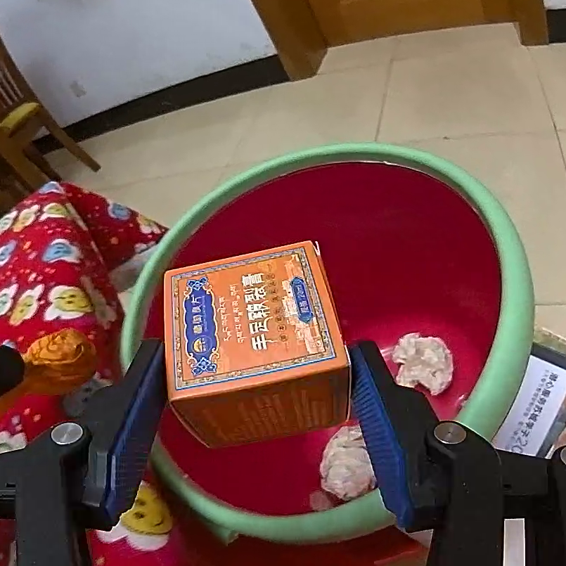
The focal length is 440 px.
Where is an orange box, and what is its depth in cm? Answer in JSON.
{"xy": [259, 363], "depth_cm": 10.4}
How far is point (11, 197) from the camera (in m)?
1.32
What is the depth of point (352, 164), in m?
0.28
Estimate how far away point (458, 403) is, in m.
0.35
